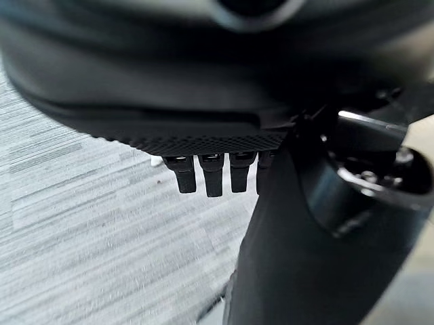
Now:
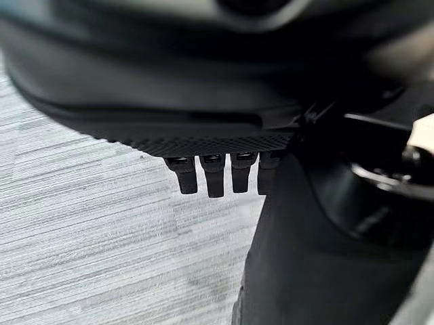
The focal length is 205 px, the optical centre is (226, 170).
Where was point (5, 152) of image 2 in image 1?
[9, 209]
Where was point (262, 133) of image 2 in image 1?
on the gripper
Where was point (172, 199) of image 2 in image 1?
[199, 222]
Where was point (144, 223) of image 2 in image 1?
[178, 252]
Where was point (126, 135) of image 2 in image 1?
on the gripper
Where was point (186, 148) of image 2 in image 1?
on the gripper
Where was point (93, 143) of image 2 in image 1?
[106, 181]
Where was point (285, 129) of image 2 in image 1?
on the gripper
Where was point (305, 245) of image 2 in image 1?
on the gripper
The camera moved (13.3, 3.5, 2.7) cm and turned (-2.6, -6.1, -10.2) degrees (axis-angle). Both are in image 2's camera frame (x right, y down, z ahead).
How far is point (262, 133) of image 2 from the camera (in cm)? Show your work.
In image 1: it moves with the camera, so can't triangulate
Depth by eye ≈ 7.0 cm
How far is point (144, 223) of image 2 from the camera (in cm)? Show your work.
In image 1: (178, 252)
Lens distortion: small
Without the rotation = (178, 252) rotated by (2.6, 6.1, 10.2) degrees = (189, 232)
Disparity in x = 189 - 144 = 45 px
Pixels from centre = 189 - 226 = -37 px
Depth = (focal length * move right - pixels from centre * move ahead) / disparity = (205 * 13.3 - (-37) * 2.7) / 45 = (2726.5 - (-99.9)) / 45 = 2826.4 / 45 = 62.8 cm
